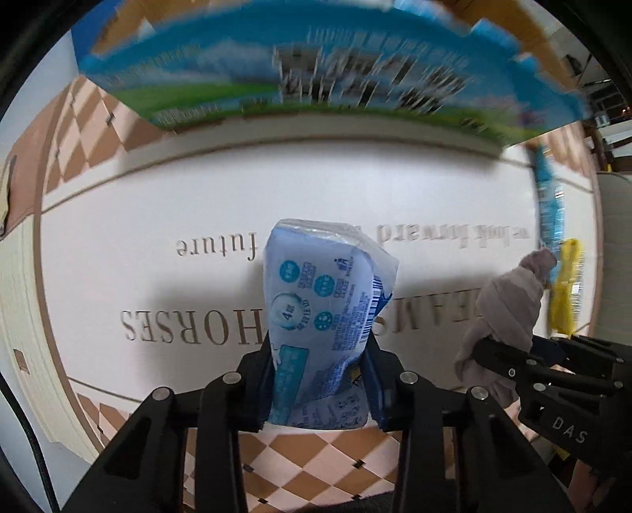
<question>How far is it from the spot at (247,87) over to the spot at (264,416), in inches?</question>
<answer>about 7 in</answer>
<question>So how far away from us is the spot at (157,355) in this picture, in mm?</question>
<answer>about 175 mm</answer>
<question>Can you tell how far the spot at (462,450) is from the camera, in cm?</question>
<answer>about 5 cm</answer>
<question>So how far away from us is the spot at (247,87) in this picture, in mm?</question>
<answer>about 114 mm</answer>
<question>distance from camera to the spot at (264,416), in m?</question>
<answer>about 0.07 m</answer>
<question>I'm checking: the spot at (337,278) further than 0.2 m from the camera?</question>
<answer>nope</answer>
